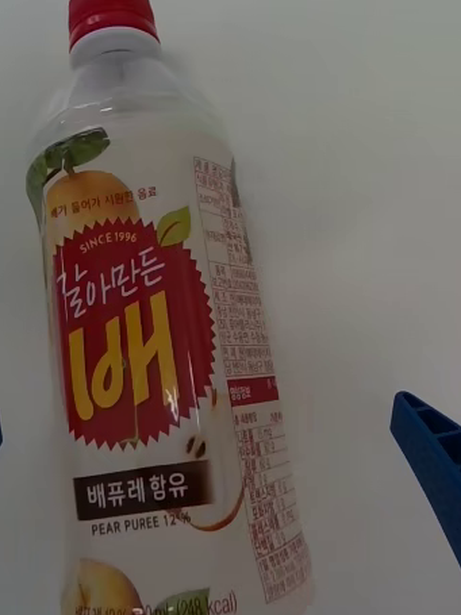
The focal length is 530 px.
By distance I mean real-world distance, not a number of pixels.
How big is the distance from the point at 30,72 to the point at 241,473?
0.595 ft

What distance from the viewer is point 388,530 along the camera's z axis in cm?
19.9

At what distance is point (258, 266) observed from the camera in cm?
21.0

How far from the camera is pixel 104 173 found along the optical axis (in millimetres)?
142

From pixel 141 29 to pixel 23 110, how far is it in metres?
0.068

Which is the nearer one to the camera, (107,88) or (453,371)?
(107,88)

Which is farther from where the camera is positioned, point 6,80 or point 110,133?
point 6,80

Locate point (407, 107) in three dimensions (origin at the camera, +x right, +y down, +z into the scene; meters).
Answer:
(0.078, -0.089, 0.233)

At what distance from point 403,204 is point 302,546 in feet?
0.463

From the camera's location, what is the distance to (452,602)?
19.8 centimetres

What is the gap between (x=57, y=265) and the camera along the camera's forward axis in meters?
0.143

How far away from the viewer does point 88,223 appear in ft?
0.463

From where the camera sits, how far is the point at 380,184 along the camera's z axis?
0.224 metres

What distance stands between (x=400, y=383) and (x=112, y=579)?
5.06 inches

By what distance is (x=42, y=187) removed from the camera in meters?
0.150

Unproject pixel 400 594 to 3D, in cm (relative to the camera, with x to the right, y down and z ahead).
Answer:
(5.9, 9.9, 19.5)

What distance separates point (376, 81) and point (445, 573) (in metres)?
0.197

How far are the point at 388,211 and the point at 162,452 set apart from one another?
0.144 metres

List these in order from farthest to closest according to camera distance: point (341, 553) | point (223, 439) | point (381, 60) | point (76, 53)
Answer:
point (381, 60) → point (341, 553) → point (76, 53) → point (223, 439)

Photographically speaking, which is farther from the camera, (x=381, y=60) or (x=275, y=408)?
(x=381, y=60)

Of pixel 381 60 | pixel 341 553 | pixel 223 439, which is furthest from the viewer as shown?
pixel 381 60

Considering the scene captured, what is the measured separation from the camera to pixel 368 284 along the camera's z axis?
0.215 metres

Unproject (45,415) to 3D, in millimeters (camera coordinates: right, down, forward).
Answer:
(-66, 38, 189)
